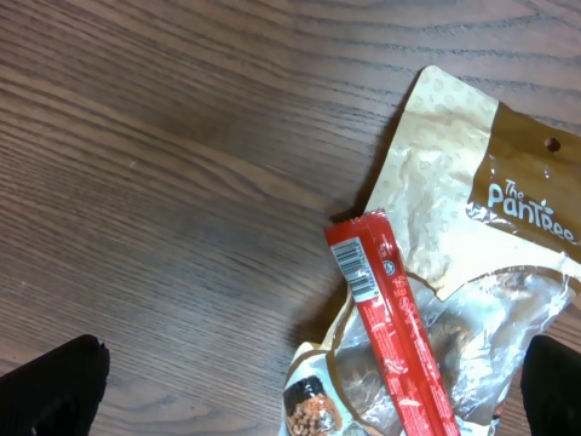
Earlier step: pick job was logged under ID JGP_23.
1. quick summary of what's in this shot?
A slim red packet lies on top of a crinkled tan and clear PanTree pouch on a dark wood-grain surface, with black gripper tips at the lower edges.
2. From the tan pouch at (x=501, y=230), how far is point (x=310, y=40)? I need it in inches.
Around 5.2 inches
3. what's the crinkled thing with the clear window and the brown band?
It's a food pouch with The PanTree branding.
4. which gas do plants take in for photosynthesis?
Carbon dioxide
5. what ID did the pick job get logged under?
It was logged under JGP_23.
6. What is the distance between the camera and point (x=379, y=70)? I need it in inches.
Around 7.7 inches
